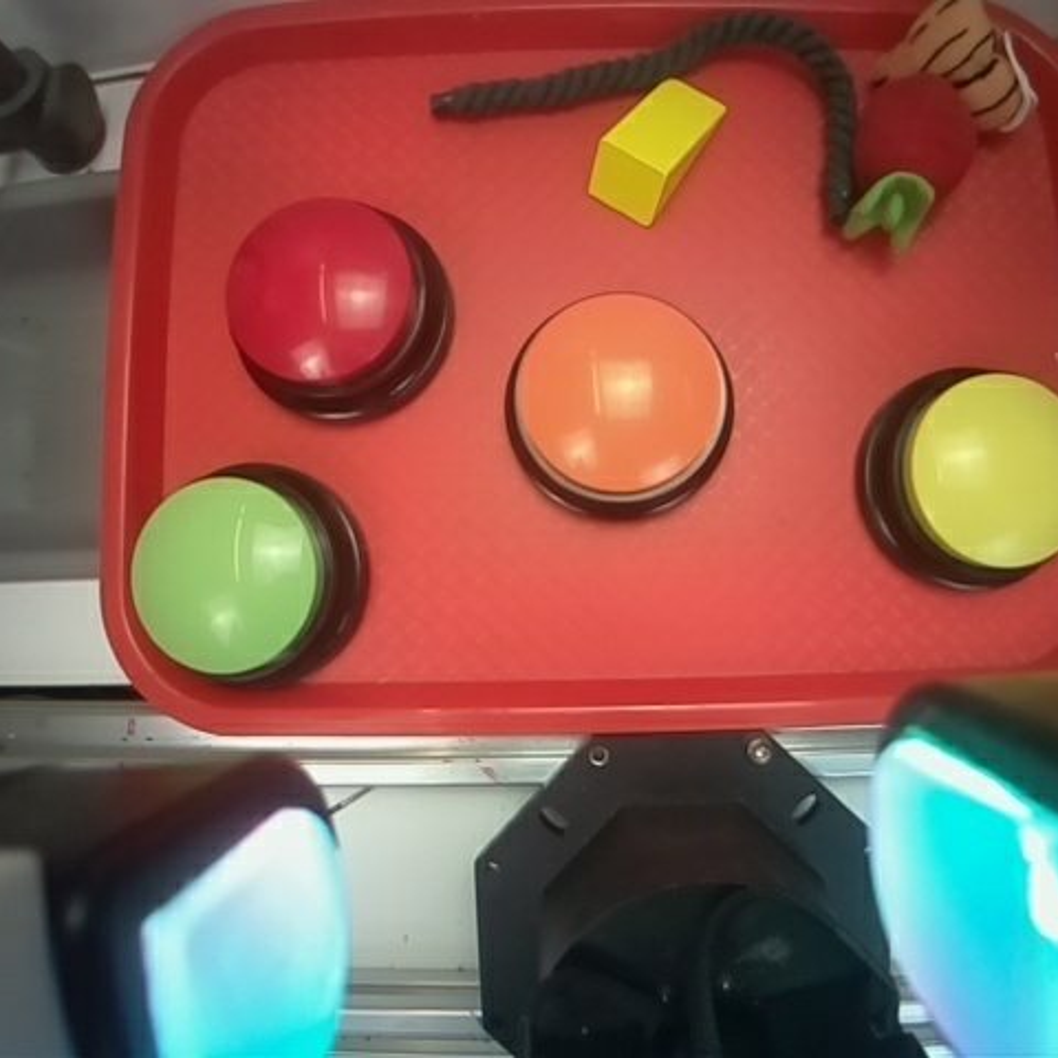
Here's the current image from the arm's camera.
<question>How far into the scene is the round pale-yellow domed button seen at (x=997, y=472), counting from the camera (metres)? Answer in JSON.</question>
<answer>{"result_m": 0.258}</answer>
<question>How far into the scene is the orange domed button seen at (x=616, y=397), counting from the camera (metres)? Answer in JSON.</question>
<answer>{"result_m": 0.256}</answer>
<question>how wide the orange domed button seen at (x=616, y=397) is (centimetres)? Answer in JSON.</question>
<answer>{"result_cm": 8.0}</answer>
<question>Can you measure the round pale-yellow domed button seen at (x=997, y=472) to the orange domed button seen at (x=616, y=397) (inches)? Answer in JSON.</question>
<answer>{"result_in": 5.5}</answer>
